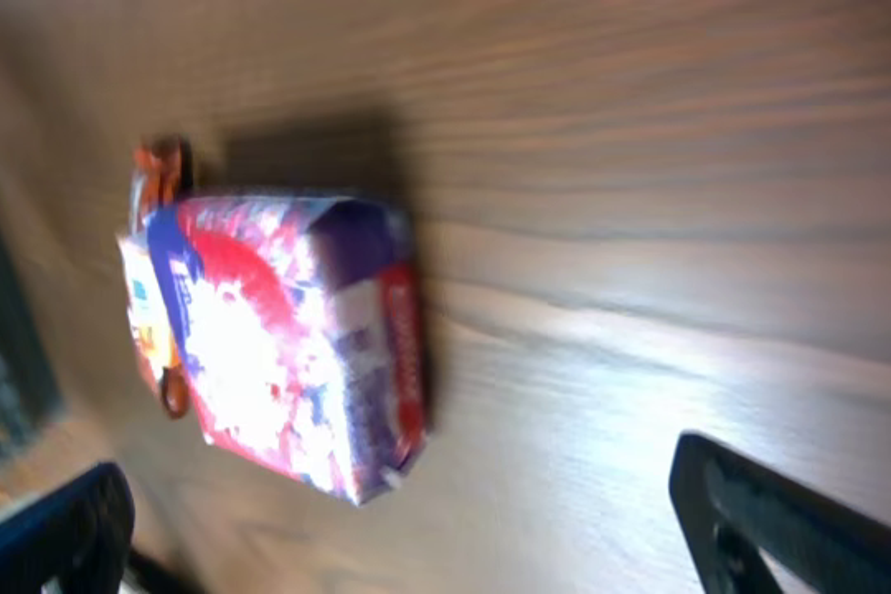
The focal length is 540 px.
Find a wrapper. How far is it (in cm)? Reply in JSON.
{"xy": [284, 274], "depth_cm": 19.2}
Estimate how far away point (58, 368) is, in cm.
59.1
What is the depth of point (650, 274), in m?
0.169
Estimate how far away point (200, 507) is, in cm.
48.4
